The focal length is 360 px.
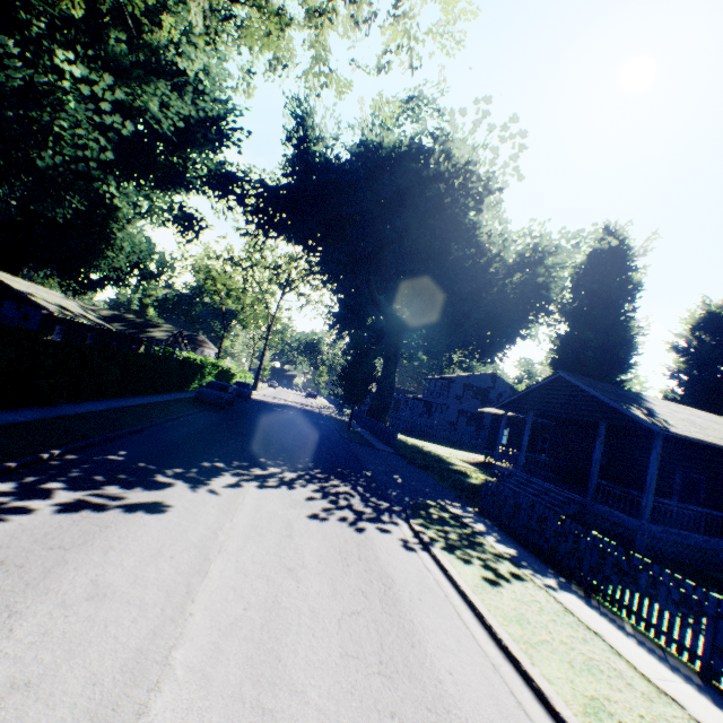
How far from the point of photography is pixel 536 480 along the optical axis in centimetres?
1864

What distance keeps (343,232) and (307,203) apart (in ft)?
15.7

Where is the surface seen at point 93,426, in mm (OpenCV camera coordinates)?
(-8466, 2050, 11406)

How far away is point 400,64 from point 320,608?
34.1 feet

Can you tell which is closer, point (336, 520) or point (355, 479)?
point (336, 520)

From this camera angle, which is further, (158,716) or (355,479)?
(355,479)

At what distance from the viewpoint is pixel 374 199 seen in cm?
2866

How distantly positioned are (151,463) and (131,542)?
175 inches

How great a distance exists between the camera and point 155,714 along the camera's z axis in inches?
122

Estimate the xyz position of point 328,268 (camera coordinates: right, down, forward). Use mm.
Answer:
(-3123, -8733, 33875)

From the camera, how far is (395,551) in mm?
7812

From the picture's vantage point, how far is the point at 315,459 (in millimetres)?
15266

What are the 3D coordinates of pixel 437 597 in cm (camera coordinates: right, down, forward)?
(133, 412, 632)

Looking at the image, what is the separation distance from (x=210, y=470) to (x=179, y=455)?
1.44 m

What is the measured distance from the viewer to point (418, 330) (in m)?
44.4

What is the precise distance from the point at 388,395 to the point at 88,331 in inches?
1208

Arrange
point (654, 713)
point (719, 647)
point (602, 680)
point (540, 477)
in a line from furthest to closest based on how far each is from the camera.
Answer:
point (540, 477) → point (719, 647) → point (602, 680) → point (654, 713)

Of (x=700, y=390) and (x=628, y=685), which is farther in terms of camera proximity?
(x=700, y=390)

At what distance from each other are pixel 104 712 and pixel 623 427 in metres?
18.8

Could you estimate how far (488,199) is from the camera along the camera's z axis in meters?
30.6

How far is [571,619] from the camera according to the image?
6.45 meters

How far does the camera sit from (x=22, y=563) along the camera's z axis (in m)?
4.55

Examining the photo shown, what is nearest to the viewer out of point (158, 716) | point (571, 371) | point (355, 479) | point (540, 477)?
point (158, 716)
